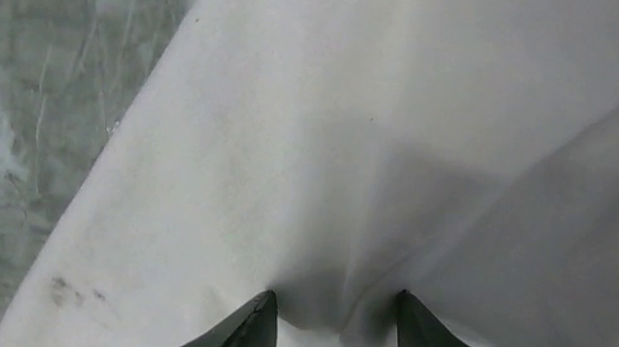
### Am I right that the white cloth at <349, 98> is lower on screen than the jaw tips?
no

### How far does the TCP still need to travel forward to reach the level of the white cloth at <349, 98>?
2.9 cm

